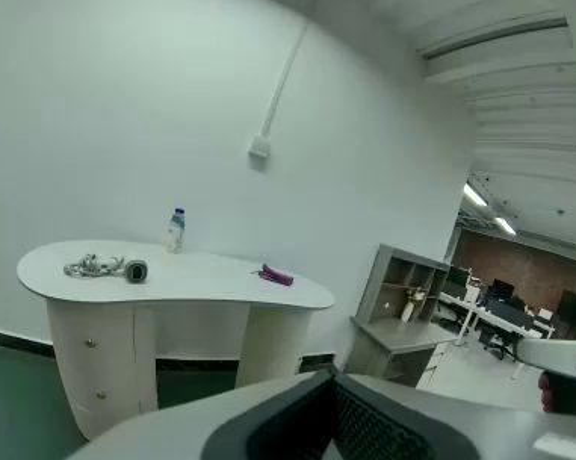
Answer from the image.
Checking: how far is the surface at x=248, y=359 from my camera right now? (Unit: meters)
Roughly 0.967 meters.
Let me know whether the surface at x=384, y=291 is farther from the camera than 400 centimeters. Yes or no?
No.
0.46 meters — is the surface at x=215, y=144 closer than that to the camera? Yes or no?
No.
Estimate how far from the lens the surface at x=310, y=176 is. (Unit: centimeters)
Roughly 134.2 centimeters.
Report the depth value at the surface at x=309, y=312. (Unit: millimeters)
Roughly 952 millimeters.
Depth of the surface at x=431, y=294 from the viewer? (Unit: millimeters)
Roughly 1860 millimeters.
